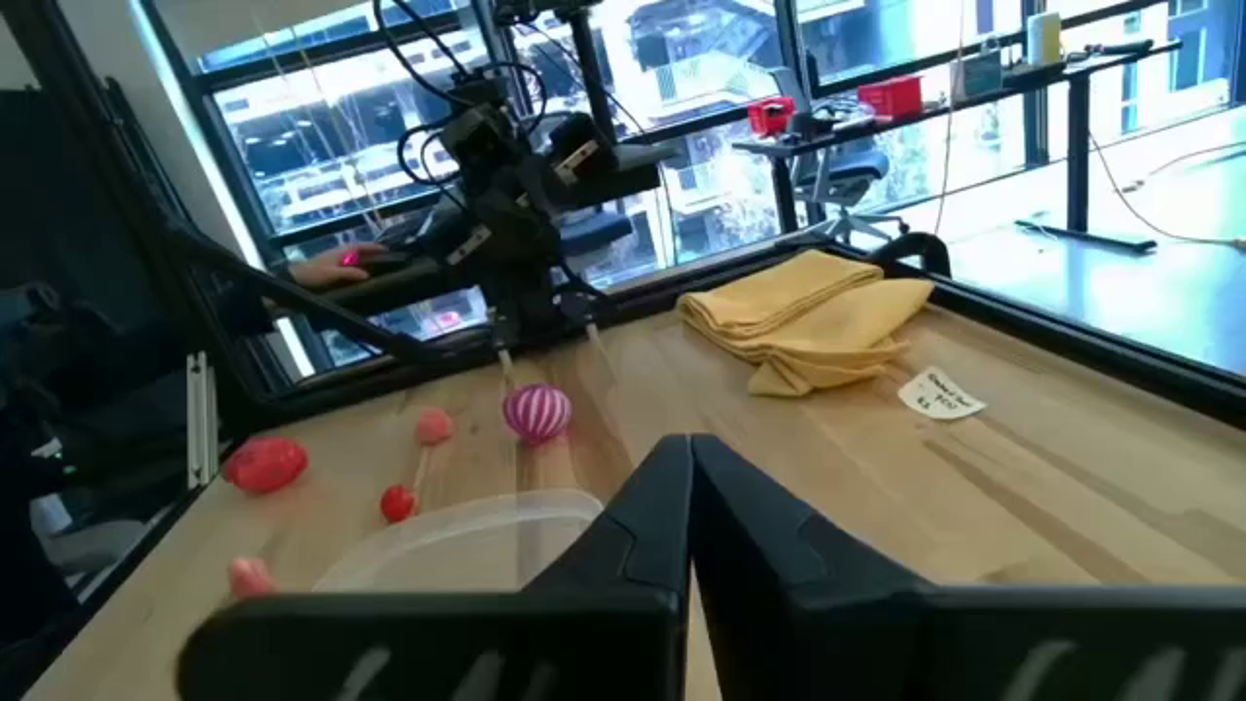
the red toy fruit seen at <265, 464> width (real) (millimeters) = 48
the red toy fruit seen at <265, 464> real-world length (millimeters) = 68
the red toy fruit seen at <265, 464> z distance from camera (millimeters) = 555
